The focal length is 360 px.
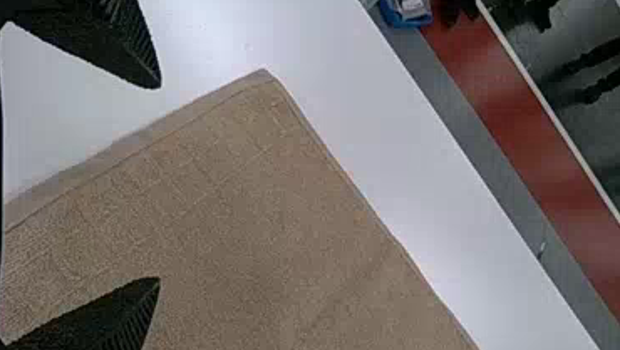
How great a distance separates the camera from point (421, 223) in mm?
411

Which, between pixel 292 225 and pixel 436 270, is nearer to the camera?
pixel 292 225

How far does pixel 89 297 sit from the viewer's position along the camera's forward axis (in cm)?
23.1

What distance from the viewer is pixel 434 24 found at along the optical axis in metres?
2.218

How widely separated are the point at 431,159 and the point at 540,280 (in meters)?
0.241

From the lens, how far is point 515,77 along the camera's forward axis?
2580 millimetres

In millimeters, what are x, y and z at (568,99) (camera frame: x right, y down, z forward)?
(2116, -617, 2973)

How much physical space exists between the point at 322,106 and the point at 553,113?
3.002 metres

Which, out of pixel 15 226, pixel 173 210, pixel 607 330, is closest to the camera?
pixel 15 226

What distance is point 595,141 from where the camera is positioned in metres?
2.994

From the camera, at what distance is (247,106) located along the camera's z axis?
13.36 inches

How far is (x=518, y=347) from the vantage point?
0.434m

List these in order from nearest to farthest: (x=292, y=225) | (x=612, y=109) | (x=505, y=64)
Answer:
(x=292, y=225), (x=505, y=64), (x=612, y=109)

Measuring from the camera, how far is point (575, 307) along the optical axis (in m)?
2.068

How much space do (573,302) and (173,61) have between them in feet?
8.373

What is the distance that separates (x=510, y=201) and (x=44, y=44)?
223.8 cm

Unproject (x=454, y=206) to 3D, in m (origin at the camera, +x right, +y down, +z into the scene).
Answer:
(0.181, 0.040, 0.454)

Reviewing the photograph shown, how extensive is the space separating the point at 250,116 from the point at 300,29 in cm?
13.8

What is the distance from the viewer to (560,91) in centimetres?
293.4

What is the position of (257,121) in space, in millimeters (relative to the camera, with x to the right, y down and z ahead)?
(-49, -50, 340)

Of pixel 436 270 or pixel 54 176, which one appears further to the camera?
pixel 436 270

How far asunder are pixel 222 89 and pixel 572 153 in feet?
10.209

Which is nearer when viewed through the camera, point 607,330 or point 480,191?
point 480,191
